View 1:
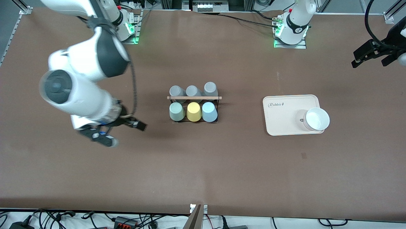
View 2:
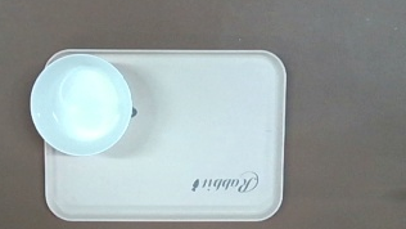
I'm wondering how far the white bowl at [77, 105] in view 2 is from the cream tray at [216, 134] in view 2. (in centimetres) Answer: 17.9
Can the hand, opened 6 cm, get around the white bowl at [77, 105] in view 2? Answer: no
